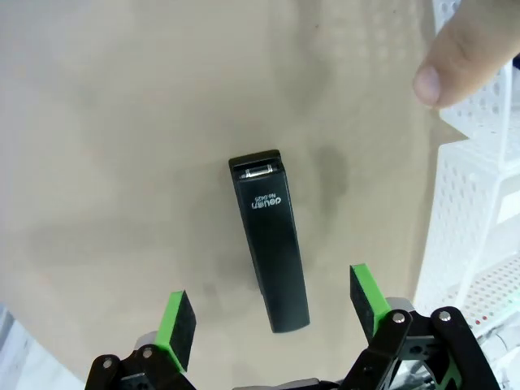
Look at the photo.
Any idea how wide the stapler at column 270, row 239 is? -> 1.1 inches.
